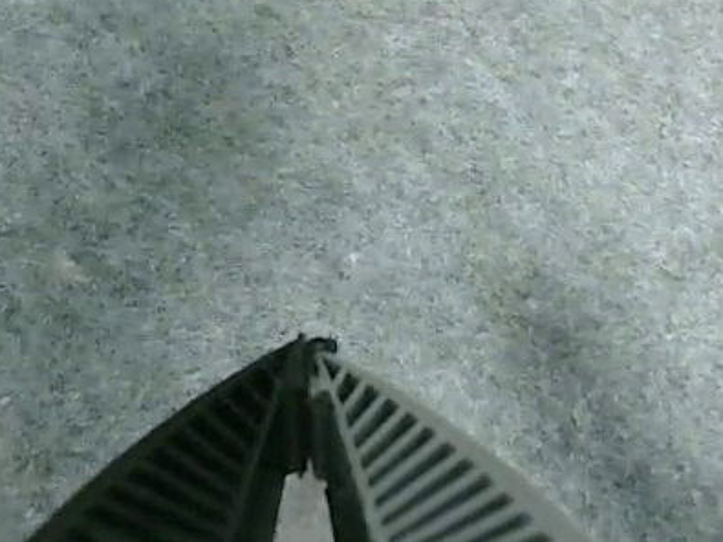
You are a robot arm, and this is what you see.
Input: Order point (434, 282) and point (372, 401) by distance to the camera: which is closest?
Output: Point (372, 401)
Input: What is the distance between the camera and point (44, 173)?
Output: About 24.8 centimeters
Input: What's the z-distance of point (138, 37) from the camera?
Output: About 26.6 centimeters
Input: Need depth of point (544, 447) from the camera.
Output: About 25.0 centimeters
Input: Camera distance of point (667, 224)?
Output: About 28.0 centimeters
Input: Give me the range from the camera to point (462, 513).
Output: About 9.2 centimeters
